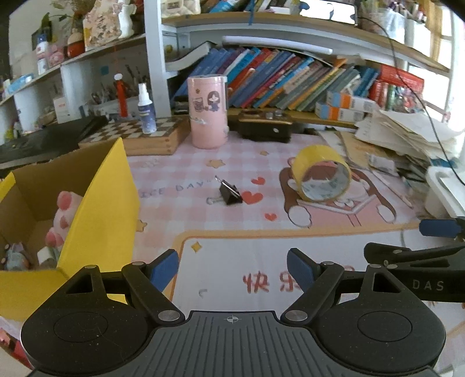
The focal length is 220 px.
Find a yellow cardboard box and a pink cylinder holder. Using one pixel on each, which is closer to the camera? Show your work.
Yellow cardboard box: at (99, 203), depth ≈ 17.4 cm
Pink cylinder holder: at (207, 111), depth ≈ 41.6 cm
Comparison: 17.4 < 41.6
Closer: yellow cardboard box
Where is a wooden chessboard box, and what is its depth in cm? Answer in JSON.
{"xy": [139, 134], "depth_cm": 44.0}
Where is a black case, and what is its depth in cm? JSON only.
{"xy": [266, 126], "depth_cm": 47.4}
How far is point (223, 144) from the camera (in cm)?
48.1
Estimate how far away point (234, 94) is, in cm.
57.4
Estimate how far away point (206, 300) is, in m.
0.204
